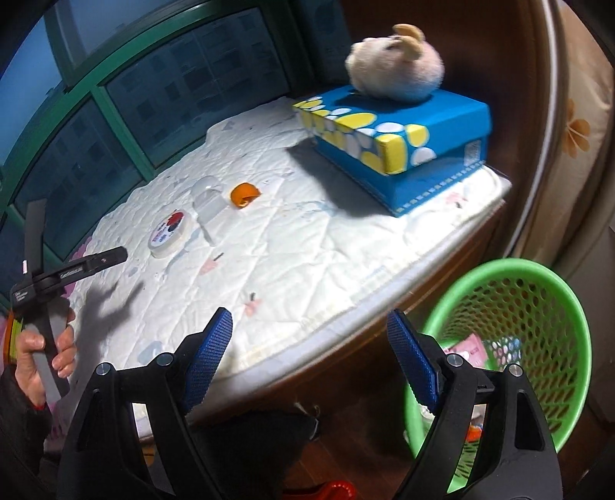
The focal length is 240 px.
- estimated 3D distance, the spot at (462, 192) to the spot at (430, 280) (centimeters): 10.4
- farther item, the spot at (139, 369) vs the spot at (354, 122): spot at (354, 122)
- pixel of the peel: (244, 195)
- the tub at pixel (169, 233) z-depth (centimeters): 32.0
